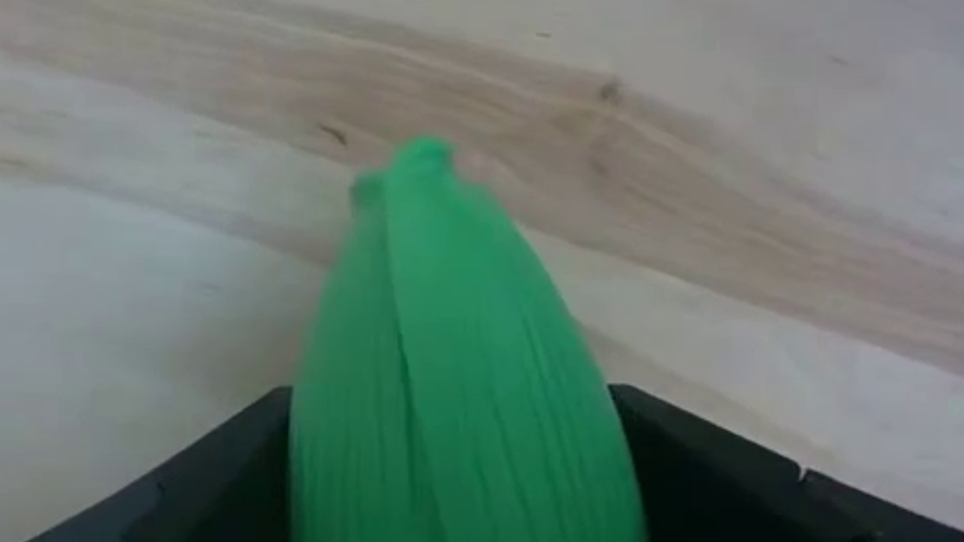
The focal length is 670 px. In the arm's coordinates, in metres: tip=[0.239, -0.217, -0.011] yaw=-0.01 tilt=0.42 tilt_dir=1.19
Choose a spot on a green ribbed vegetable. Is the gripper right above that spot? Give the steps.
Green ribbed vegetable: at (462, 479)
Going straight down, the gripper lands at: (454, 411)
Error right in the picture ~ -0.008 m
Error up in the picture ~ -0.003 m
Picture right, in the arm's axes = (cos(yaw), sin(yaw)) = (cos(-0.01), sin(-0.01)) = (1.000, -0.010)
Picture up, in the arm's axes = (-sin(yaw), cos(yaw)) = (0.010, 1.000)
Move = error right * picture right + error up * picture up = -0.008 * (1.000, -0.010) + (-0.003) * (0.010, 1.000) = (-0.008, -0.003) m
Target = tip + move = (0.239, -0.217) + (-0.008, -0.003) = (0.231, -0.220) m
Length of the move = sqrt((-0.008)**2 + (-0.003)**2) = 0.009 m
Lined up (within 0.02 m)? 0.009 < 0.02, so yes
